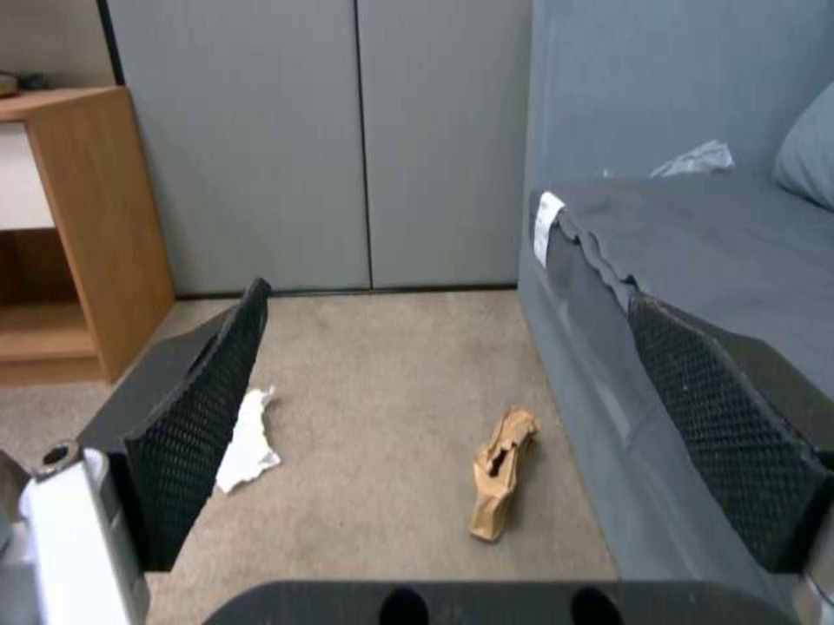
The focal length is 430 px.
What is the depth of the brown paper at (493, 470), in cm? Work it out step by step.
Real size ≈ 6.2 cm
Edge pixels: (473, 463), (516, 479)
Size in pixels = √((516 − 473)² + (479 − 463)²) = 46 px
Distance from the camera = focal length × real size ÷ size in pixels = 430 × 6.2 ÷ 46 = 58.0 cm
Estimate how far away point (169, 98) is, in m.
0.982
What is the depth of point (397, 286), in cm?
114.1
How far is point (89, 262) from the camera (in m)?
0.844
